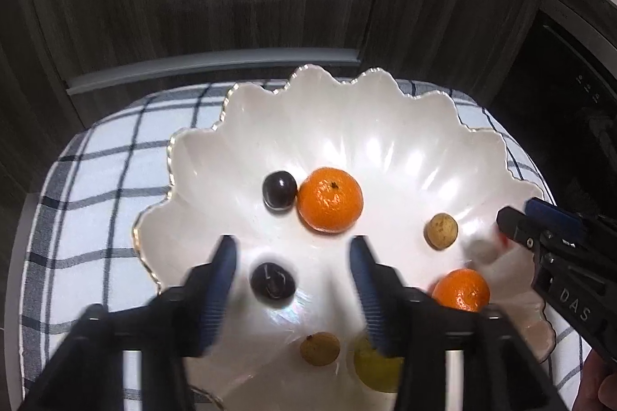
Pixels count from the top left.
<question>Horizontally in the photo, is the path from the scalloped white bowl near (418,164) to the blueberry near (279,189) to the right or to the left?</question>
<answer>left</answer>
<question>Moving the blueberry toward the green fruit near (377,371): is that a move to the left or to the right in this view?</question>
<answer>right</answer>
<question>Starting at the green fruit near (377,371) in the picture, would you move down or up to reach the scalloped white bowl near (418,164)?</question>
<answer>up</answer>
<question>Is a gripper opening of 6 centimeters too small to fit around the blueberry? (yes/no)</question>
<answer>No.</answer>
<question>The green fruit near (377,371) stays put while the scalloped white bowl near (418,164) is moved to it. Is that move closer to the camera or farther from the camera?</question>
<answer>closer</answer>
